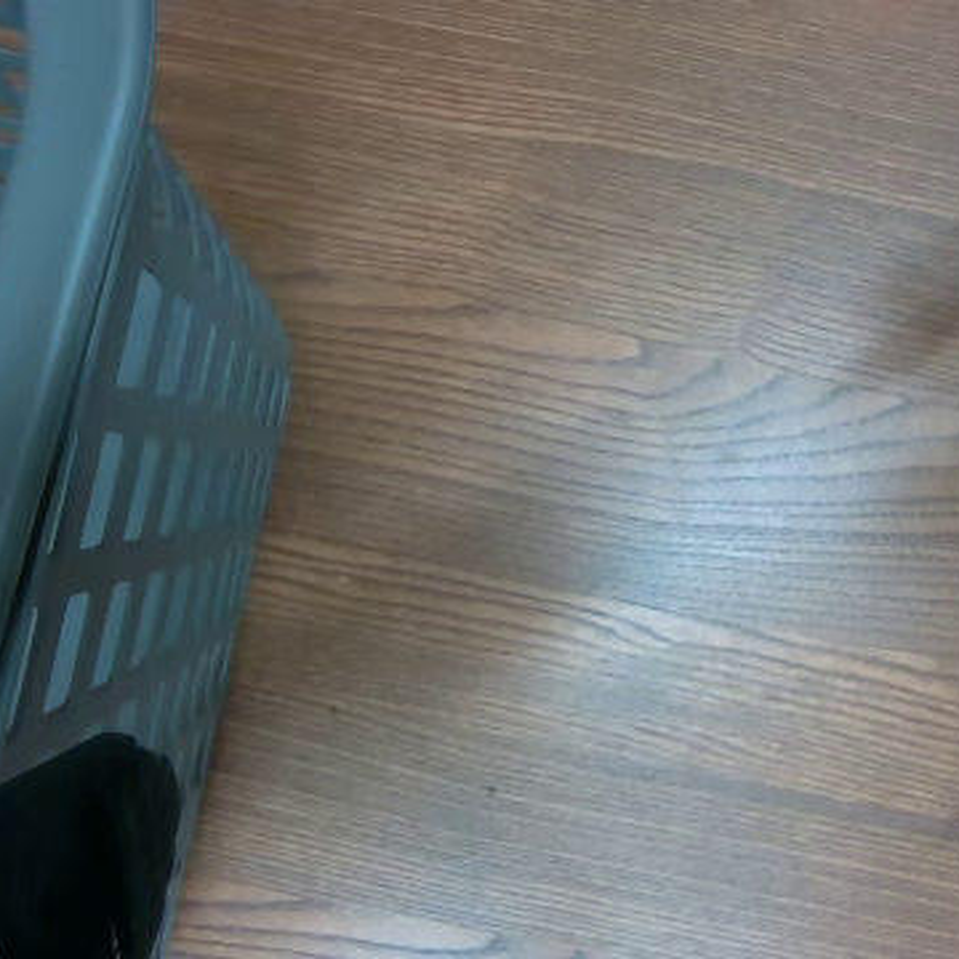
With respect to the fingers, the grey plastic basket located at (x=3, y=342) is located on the left.
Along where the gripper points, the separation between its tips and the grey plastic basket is 41 mm.
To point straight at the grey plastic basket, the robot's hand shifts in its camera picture up.
